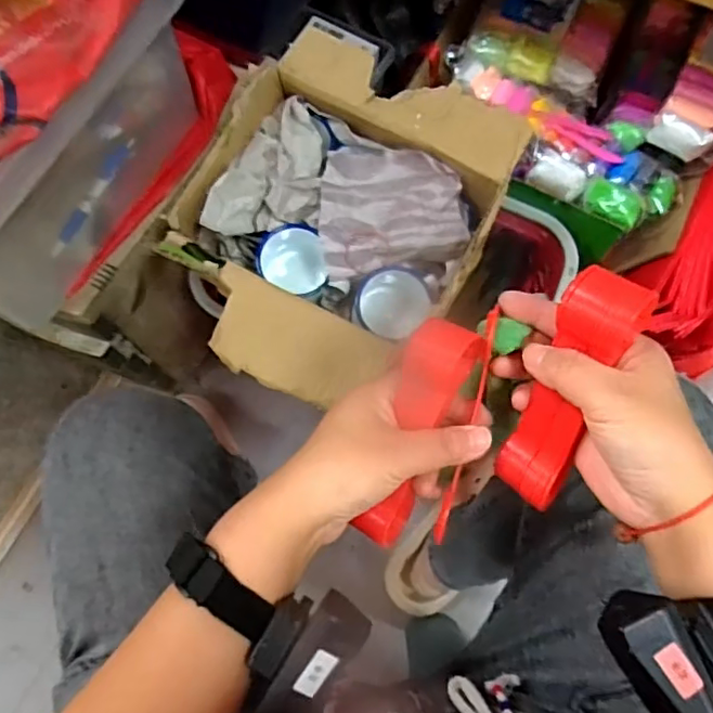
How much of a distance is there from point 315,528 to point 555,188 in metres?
0.532

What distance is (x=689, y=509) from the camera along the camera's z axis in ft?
1.000

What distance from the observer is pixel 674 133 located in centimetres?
70.7

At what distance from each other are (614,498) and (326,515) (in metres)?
0.155

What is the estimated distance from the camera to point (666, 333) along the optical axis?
0.704 meters

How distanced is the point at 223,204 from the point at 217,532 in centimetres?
36.7

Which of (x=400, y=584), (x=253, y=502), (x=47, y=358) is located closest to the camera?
(x=253, y=502)

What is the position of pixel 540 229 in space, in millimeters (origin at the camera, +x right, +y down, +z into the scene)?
(216, -149, 739)

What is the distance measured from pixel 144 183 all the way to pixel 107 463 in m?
0.357

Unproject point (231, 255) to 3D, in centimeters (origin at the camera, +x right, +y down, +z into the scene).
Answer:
(-13.2, -10.7, 66.5)

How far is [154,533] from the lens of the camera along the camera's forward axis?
429 mm

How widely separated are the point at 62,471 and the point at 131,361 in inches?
14.72

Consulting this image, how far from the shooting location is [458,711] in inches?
14.80

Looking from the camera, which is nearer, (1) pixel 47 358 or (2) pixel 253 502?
(2) pixel 253 502

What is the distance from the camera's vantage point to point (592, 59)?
753 millimetres

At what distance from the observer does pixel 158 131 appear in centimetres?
67.4

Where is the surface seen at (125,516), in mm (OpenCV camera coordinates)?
(-156, 108, 426)

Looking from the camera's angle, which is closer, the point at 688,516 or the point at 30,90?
the point at 688,516

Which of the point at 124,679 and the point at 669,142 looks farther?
the point at 669,142

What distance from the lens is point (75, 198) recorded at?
0.620 metres

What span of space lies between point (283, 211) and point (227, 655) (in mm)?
432

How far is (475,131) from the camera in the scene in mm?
587

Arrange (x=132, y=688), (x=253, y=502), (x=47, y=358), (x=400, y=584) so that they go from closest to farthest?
(x=132, y=688), (x=253, y=502), (x=400, y=584), (x=47, y=358)
